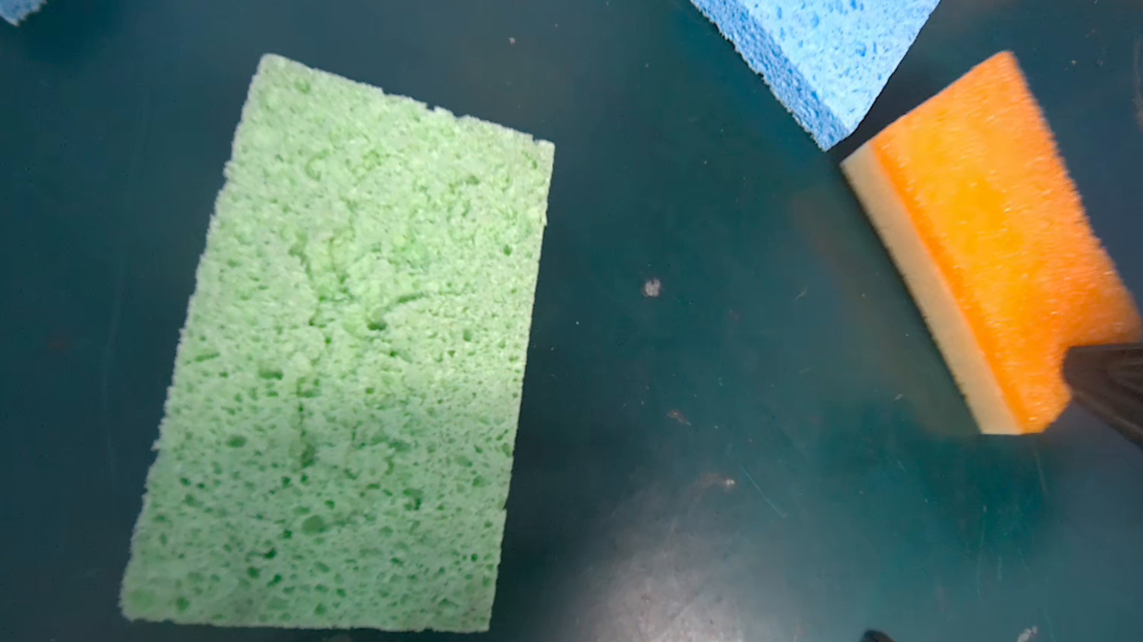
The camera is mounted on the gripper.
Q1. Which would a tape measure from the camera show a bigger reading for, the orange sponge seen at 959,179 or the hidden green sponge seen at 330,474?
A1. The orange sponge.

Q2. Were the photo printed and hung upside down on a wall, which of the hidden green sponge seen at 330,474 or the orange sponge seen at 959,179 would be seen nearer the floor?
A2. The orange sponge.

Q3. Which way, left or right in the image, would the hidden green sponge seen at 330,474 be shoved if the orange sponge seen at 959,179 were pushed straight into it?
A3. Left.

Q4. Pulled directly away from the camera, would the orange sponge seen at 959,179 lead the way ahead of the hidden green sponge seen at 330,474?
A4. Yes.

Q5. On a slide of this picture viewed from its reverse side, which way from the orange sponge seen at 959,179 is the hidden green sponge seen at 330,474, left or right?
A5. Right.

